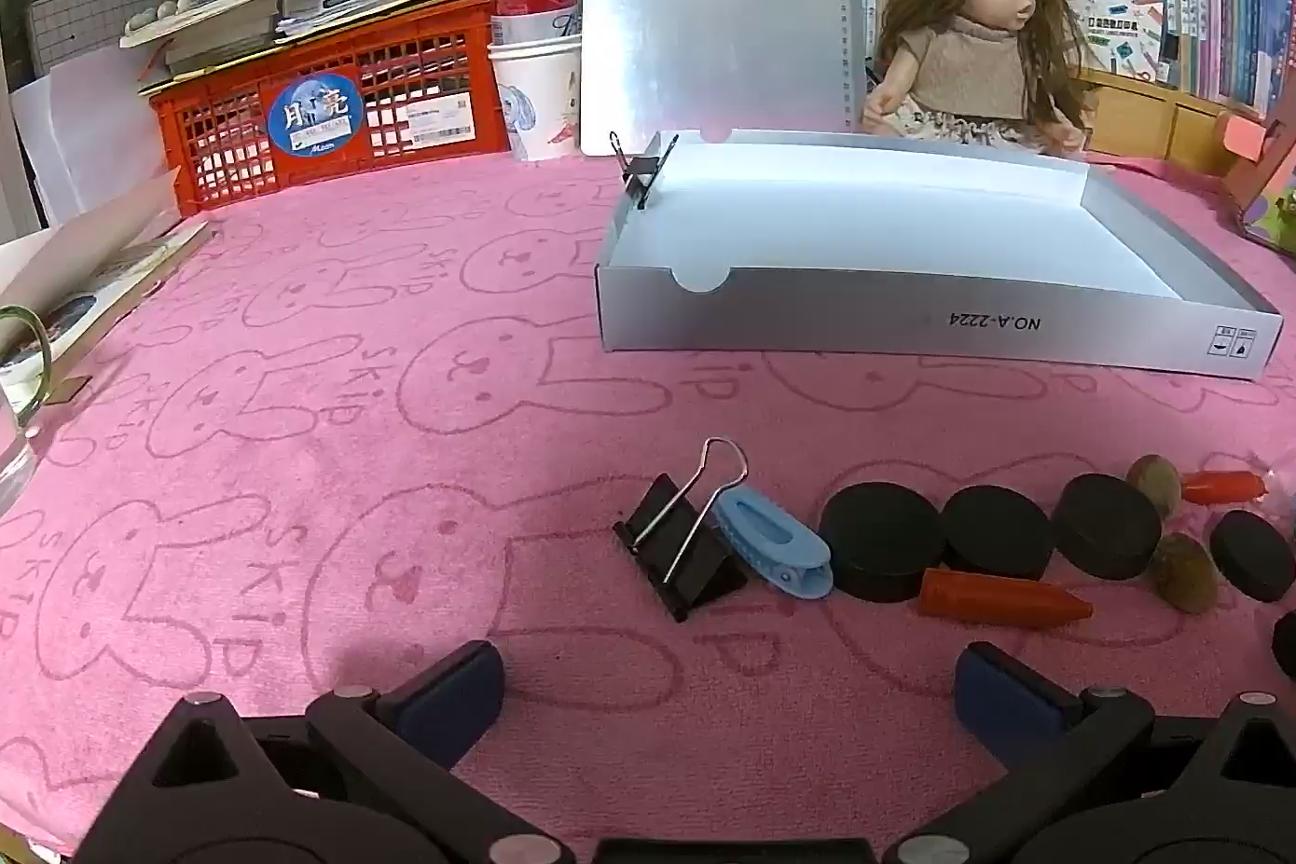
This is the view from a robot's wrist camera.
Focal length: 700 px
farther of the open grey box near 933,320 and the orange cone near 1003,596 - The open grey box.
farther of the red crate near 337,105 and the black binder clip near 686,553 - The red crate.
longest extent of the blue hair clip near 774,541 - 1.5 in.
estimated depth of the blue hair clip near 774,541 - 6.8 in.
